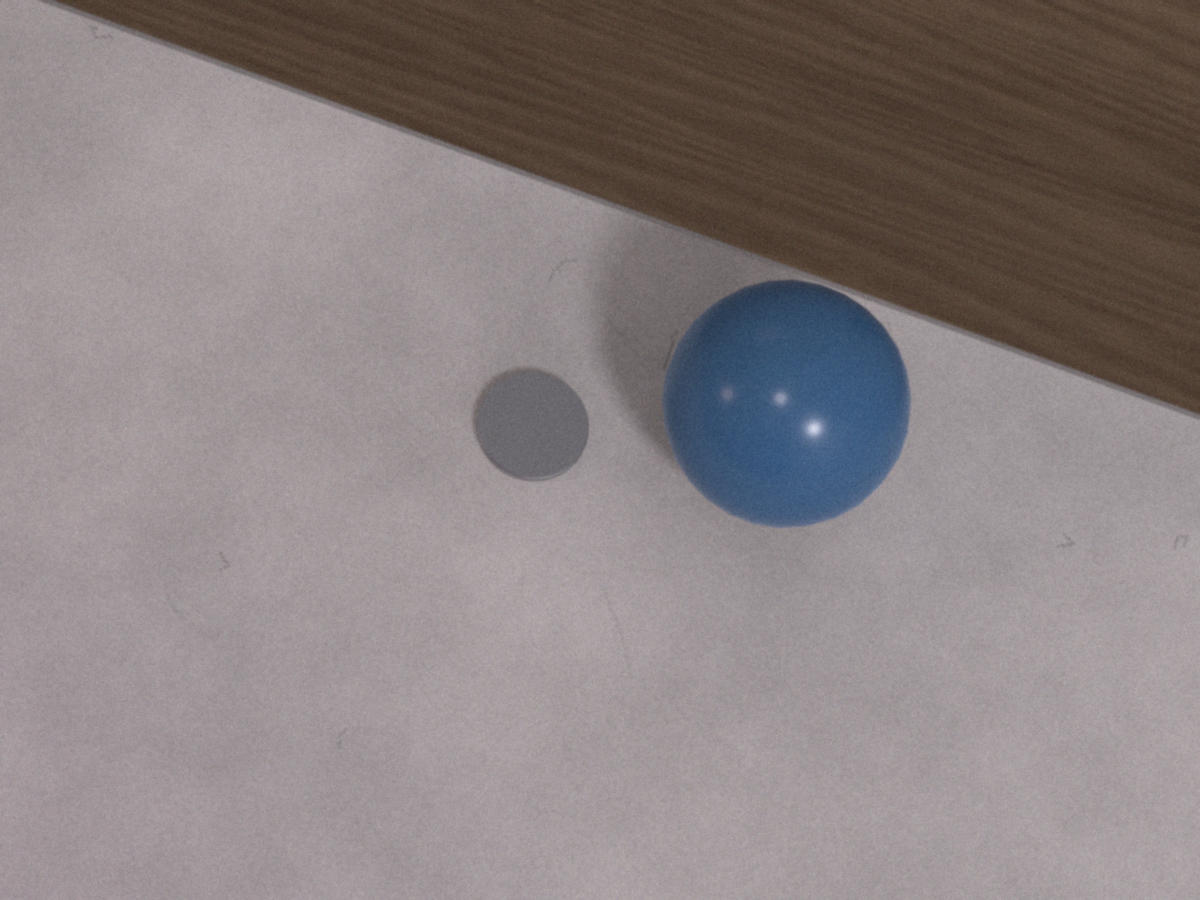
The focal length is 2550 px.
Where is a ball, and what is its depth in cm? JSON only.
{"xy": [786, 403], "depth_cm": 41.8}
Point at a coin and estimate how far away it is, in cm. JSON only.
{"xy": [532, 426], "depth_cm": 45.3}
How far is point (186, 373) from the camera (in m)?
0.45
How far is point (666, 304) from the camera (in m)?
0.47
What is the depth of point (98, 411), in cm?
44.5
